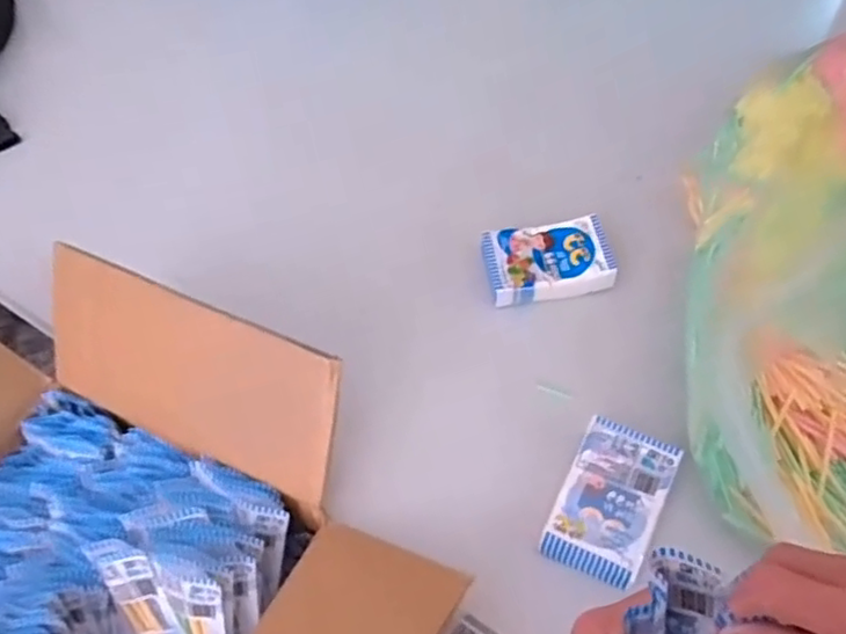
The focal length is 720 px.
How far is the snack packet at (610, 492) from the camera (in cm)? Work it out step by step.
Edge pixels: (641, 433), (583, 573)
True size ≈ 10.6 cm
Size in pixels = √((641 − 583)² + (573 − 433)²) = 152 px
Depth = focal length × true size ÷ size in pixels = 720 × 10.6 ÷ 152 = 50.2 cm
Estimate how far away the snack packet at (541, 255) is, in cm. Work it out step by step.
Edge pixels: (486, 271), (611, 251)
True size ≈ 10.8 cm
Size in pixels = √((611 − 486)² + (271 − 251)²) = 127 px
Depth = focal length × true size ÷ size in pixels = 720 × 10.8 ÷ 127 = 61.2 cm
